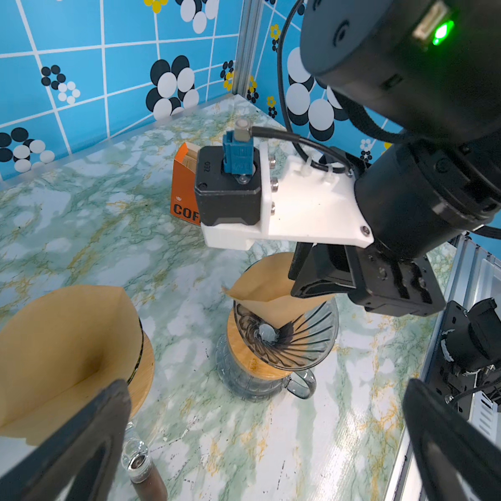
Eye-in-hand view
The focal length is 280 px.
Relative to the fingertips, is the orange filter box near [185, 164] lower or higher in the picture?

higher

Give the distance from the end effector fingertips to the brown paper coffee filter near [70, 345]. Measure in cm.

21.8 centimeters

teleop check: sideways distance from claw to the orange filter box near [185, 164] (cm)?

left by 13.0 centimeters

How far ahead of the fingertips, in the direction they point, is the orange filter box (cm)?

41.5 centimeters

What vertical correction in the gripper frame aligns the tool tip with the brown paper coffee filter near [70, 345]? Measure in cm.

down by 9.7 centimeters

